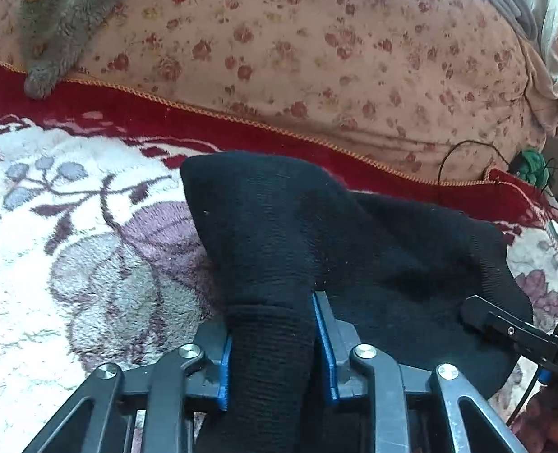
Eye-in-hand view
Prompt: Can you tell how far the spot @ (302, 237) is from the camera, in cm?
Response: 12.1

Prompt: Quick check: how far is the spot @ (302, 237) from the spot @ (324, 43), in cm?
Response: 37.1

Prompt: Compare the spot @ (324, 43) with the spot at pixel (146, 323): which one is closer to the camera?
Response: spot at pixel (146, 323)

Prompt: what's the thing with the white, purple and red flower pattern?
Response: It's a floral blanket or cover spread out flat.

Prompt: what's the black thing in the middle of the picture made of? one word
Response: Fabric

Prompt: What's the camera's distance to the spot at pixel (108, 333), in cm?
Response: 11.6

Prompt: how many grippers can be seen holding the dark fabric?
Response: Two grippers are holding it, one at the bottom and one at the right.

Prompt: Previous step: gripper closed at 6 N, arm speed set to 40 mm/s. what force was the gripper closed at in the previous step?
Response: The gripper was closed at 6 N.

